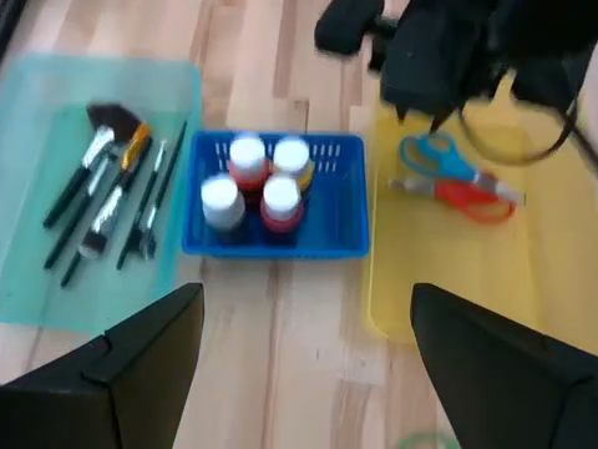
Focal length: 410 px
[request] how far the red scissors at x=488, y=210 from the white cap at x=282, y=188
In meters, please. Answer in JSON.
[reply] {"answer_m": 0.230}
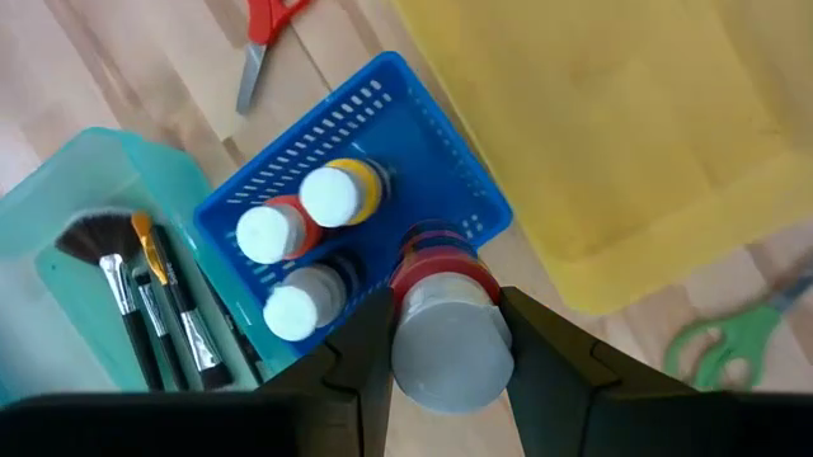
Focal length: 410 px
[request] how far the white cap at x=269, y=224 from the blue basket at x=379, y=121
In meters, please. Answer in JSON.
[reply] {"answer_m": 0.119}
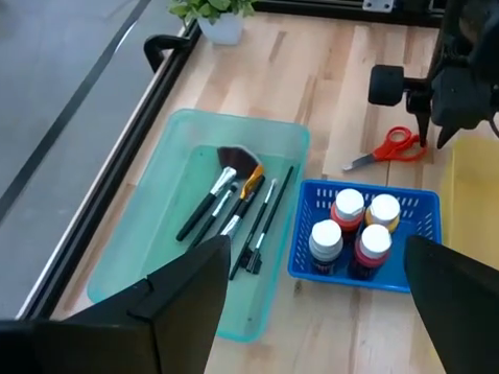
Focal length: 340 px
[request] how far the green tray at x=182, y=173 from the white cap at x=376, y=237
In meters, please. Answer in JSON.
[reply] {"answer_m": 0.291}
